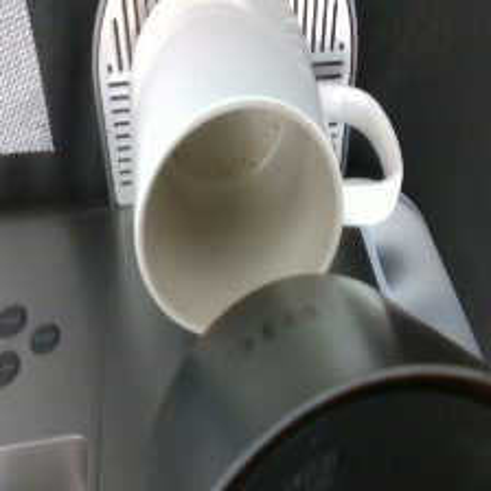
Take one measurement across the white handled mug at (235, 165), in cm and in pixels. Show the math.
Actual size: about 12.9 cm
Edge pixels: (137, 167), (400, 162)
Size in pixels = sqrt((400 - 137)^2 + (167 - 162)^2) = 263 px
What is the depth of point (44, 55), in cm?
31.0
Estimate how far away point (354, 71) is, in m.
0.320
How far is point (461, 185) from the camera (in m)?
0.397
